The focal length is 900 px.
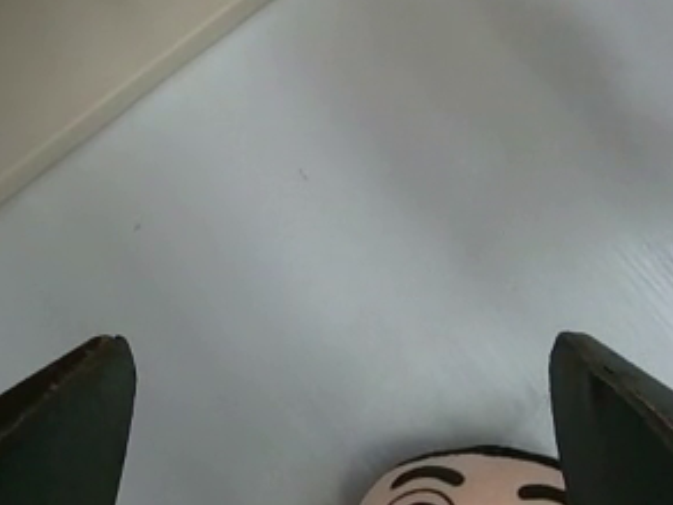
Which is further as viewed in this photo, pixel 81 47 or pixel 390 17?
pixel 390 17

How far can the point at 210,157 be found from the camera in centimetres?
44.9

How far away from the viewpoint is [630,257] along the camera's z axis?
0.448 m

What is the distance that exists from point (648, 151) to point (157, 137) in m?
0.248

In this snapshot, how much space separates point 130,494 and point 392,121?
0.728 feet

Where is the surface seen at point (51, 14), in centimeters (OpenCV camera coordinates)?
(-13.8, -11.5, 43.2)

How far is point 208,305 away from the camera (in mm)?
439

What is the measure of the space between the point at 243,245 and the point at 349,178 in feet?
0.204

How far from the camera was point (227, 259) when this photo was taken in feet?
1.452

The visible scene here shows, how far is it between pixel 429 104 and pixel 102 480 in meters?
0.351

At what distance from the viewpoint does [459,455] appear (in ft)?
1.253

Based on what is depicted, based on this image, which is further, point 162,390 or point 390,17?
point 390,17

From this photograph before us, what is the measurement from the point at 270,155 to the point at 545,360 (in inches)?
6.63

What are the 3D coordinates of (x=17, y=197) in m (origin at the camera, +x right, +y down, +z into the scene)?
(-0.158, -0.027, 0.444)

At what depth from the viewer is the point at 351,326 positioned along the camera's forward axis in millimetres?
440

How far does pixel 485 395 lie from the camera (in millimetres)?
437

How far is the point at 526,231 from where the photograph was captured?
44.8 cm

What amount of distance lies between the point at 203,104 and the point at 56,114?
0.236 ft

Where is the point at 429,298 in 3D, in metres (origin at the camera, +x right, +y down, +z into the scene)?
(0.046, 0.022, 0.442)

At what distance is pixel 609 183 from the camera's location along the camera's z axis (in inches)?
17.81

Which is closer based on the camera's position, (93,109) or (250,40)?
(93,109)
